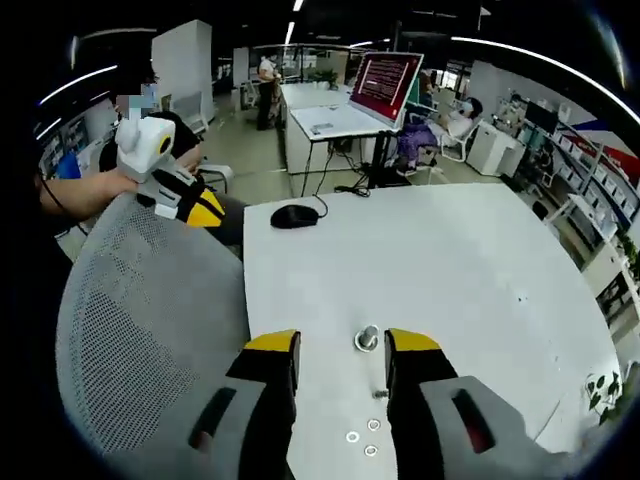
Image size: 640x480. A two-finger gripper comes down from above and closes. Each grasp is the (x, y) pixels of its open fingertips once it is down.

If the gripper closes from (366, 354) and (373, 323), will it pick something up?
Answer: Yes

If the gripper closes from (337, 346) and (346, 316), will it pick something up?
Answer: No

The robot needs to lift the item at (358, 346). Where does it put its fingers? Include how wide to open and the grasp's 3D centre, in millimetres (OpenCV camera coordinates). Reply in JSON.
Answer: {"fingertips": [[348, 330], [386, 342]], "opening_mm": 61, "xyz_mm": [49, 146, 285]}

